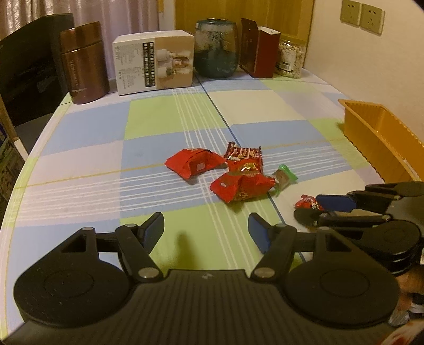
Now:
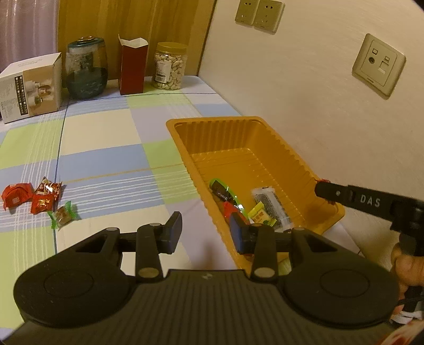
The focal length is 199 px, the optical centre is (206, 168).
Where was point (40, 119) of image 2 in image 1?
[173, 92]
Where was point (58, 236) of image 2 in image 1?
[278, 202]
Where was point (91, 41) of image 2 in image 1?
[224, 21]
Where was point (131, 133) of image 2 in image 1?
[291, 110]
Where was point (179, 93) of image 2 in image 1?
[302, 81]
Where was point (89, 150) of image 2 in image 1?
[262, 121]
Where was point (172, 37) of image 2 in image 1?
[284, 30]
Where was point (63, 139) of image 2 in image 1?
[223, 110]
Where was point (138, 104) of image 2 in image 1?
[277, 87]
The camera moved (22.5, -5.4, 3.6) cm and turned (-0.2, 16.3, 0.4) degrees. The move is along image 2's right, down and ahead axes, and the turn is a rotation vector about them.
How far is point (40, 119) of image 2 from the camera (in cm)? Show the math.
Same point in image 1: (173, 92)
Lens distortion: too large to triangulate
Depth ~ 36.2 cm
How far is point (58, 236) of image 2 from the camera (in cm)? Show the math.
Same point in image 1: (278, 202)
Lens distortion: too large to triangulate
Depth ~ 20.6 cm
